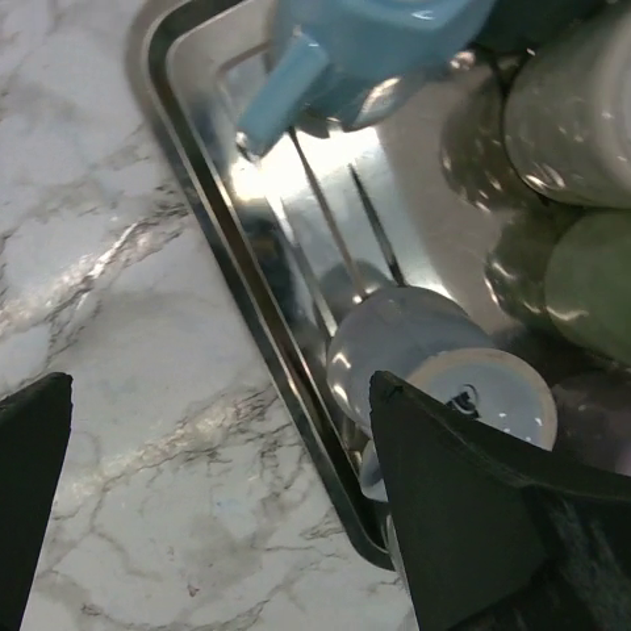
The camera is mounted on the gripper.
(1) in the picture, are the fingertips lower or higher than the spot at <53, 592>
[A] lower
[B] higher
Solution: B
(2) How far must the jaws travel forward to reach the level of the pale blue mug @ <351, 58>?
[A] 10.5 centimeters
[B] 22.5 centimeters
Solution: A
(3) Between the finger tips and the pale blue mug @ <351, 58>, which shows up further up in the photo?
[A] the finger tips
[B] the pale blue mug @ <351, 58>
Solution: B
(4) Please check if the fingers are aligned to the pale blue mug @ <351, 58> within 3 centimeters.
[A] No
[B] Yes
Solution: A
